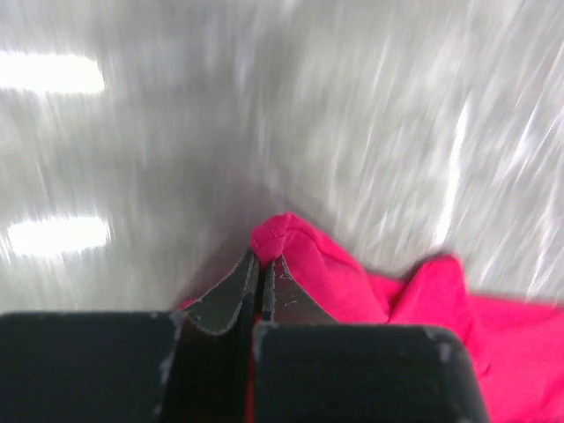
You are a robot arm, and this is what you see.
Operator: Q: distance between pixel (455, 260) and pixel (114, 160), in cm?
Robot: In the real scene, pixel (455, 260) and pixel (114, 160) are separated by 23.5 centimetres, point to point.
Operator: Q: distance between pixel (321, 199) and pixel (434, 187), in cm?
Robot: In the real scene, pixel (321, 199) and pixel (434, 187) are separated by 8.2 centimetres, point to point.
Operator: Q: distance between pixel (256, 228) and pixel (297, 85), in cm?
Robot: In the real scene, pixel (256, 228) and pixel (297, 85) are separated by 7.4 centimetres, point to point.
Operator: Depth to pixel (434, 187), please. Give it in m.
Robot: From where the picture was taken, pixel (434, 187) is about 0.224 metres away.
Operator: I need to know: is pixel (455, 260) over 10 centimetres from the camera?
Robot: yep
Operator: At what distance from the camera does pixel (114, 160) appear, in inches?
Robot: Along the camera's viewing axis, pixel (114, 160) is 5.9 inches out.
